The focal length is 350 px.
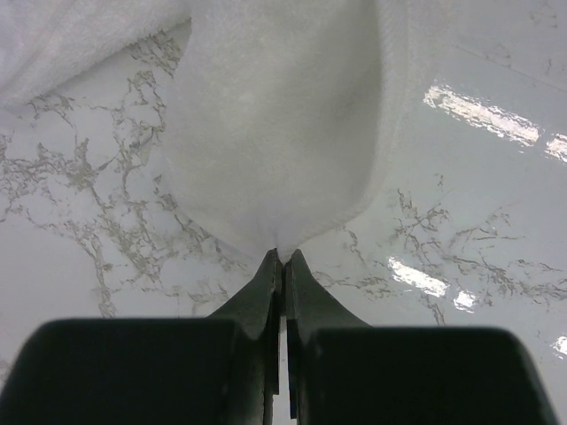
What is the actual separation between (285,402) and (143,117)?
181 millimetres

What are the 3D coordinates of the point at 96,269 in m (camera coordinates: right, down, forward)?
(-0.130, 0.038, 0.232)

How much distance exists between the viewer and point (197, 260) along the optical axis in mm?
218

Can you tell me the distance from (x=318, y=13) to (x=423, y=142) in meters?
0.083

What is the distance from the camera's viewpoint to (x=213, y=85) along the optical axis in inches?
6.54

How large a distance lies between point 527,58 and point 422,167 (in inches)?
2.79

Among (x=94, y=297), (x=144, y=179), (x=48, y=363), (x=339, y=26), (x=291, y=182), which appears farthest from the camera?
(x=94, y=297)

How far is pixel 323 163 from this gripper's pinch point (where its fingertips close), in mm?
57

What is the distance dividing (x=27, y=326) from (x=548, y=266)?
340mm

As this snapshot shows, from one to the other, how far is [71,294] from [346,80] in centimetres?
22.8

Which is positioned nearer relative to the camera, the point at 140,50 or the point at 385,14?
the point at 385,14

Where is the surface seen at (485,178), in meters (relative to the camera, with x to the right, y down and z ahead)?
(0.103, -0.019, 0.181)

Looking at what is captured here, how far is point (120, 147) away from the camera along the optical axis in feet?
0.700

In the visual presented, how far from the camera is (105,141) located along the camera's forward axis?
21.4 centimetres

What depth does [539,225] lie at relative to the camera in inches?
7.11

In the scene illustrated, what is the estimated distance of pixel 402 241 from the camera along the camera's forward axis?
194 millimetres

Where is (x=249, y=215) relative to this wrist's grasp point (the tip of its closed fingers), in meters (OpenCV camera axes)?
(-0.020, -0.018, 0.041)

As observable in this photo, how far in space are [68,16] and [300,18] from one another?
0.385ft

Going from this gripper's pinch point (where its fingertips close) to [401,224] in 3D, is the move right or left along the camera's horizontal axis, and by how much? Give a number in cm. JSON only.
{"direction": "right", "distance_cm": 6.4}

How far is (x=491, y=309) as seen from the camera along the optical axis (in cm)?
19.2

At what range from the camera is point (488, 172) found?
7.10 inches

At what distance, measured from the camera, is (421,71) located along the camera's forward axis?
16.7cm

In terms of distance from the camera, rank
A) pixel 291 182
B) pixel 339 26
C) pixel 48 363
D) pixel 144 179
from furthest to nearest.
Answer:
pixel 144 179 > pixel 291 182 > pixel 339 26 > pixel 48 363

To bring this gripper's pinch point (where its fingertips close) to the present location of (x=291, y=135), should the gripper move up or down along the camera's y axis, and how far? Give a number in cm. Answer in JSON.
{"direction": "up", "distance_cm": 5.9}

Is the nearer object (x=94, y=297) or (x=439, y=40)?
(x=439, y=40)

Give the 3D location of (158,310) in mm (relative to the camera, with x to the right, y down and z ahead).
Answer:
(-87, 64, 229)
